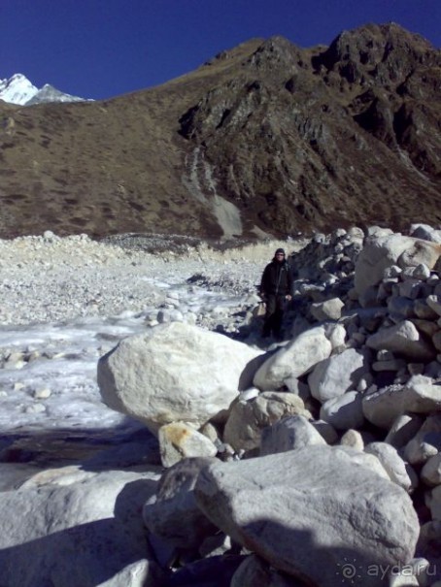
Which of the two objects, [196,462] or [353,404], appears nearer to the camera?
[196,462]

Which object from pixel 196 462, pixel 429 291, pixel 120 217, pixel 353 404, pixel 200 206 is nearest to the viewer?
pixel 196 462

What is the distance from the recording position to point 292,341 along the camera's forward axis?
599 cm

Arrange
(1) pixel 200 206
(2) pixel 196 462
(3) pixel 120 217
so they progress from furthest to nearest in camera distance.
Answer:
(1) pixel 200 206 → (3) pixel 120 217 → (2) pixel 196 462

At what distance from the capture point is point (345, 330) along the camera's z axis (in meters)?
6.28

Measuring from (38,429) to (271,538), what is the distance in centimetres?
485

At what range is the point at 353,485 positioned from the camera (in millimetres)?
3008

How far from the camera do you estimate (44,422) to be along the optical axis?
24.6 ft

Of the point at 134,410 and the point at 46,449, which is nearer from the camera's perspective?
the point at 134,410

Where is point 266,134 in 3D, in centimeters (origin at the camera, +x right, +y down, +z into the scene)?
(515, -1779, 7775)

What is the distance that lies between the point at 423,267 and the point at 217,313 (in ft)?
26.6

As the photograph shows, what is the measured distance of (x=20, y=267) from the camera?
22547 millimetres

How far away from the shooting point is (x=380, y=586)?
2.82 metres

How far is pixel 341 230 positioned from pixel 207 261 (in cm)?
1525

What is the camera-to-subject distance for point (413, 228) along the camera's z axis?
11.7m

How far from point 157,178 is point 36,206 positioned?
63.9 ft

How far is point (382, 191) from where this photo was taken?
262ft

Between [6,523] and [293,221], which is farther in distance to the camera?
[293,221]

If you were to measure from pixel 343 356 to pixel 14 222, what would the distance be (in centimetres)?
4048

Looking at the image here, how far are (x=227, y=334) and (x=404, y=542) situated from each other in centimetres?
931

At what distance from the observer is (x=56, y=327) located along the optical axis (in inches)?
492

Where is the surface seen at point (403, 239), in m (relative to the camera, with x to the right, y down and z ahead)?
(2.21, -0.66, 8.40)

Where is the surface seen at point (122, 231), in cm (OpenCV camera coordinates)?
(-671, -427, 4784)
